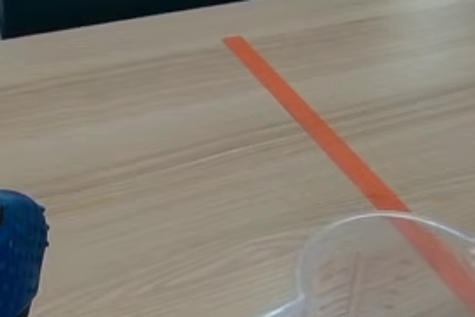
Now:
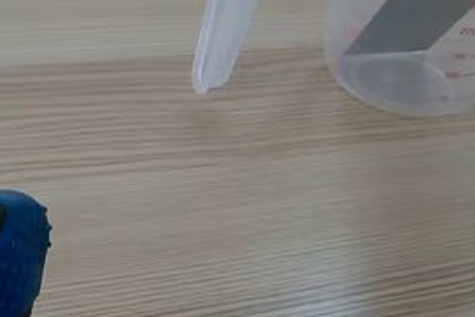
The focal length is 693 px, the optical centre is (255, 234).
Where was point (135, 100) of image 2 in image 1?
out of view
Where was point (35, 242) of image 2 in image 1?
on the gripper
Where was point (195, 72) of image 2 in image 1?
out of view
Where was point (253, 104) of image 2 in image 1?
out of view
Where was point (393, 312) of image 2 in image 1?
out of view
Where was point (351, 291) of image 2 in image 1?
out of view
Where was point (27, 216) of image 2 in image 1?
on the gripper
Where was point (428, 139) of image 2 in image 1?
out of view
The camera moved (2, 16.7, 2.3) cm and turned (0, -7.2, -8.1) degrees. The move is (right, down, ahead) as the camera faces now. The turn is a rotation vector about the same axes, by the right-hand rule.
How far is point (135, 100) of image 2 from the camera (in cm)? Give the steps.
Match in image 1: out of view, so can't triangulate
Depth by eye ≈ 29.0 cm
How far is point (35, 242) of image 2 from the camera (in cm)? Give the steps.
Match in image 1: it moves with the camera, so can't triangulate
Depth by eye ≈ 10.8 cm
